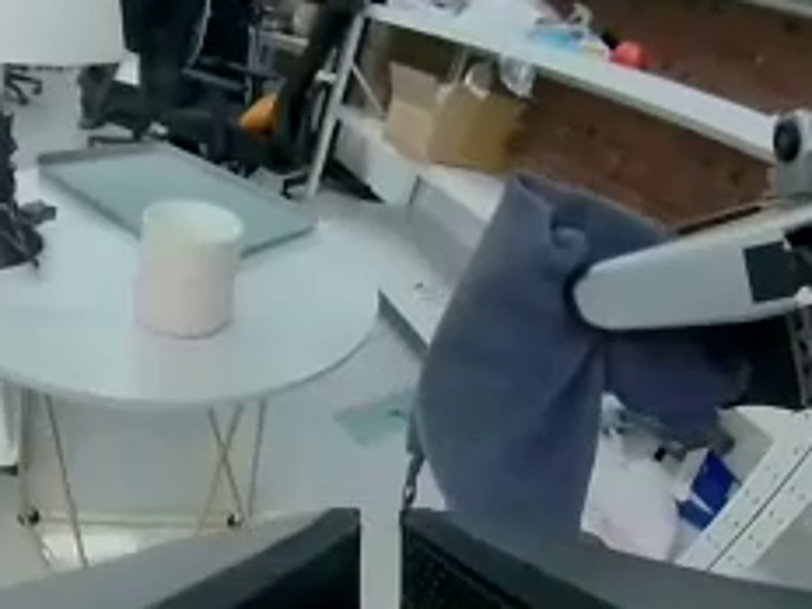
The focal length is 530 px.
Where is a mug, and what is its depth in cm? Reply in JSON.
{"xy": [187, 264], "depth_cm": 39.7}
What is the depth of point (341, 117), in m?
2.092
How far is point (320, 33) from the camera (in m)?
1.841
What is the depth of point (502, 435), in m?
0.191
